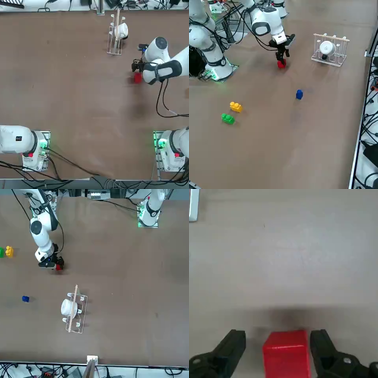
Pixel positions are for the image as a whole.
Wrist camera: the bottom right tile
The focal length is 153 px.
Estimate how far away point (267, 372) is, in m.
0.152
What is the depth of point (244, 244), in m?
0.210
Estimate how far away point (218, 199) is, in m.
0.213
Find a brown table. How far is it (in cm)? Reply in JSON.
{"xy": [318, 259], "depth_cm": 20.2}
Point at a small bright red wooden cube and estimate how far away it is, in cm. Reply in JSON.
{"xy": [286, 352], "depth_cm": 15.0}
